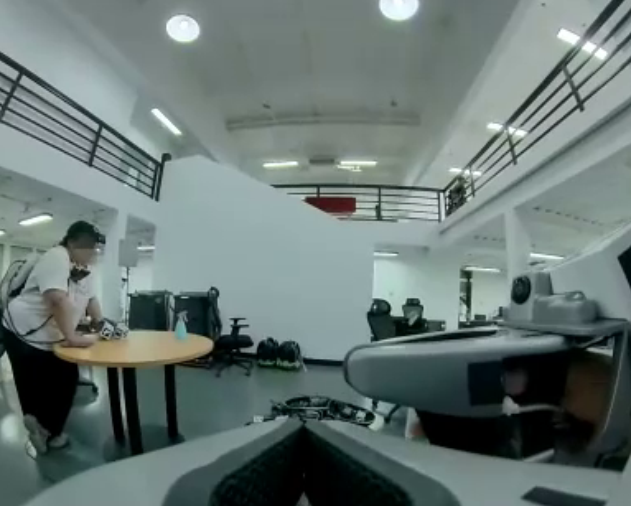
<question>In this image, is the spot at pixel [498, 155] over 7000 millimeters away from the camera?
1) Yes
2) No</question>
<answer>2)</answer>
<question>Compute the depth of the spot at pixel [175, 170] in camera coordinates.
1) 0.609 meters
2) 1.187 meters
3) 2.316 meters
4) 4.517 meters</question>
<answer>4)</answer>
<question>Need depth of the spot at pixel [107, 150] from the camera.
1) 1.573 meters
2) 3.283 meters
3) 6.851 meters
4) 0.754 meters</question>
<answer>2)</answer>
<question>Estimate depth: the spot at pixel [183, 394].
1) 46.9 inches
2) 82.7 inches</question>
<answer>2)</answer>
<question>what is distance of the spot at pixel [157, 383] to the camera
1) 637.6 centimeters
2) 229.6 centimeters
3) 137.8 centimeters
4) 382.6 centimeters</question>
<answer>2)</answer>
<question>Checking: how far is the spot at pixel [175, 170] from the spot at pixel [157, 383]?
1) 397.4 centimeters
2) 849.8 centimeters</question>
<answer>1)</answer>
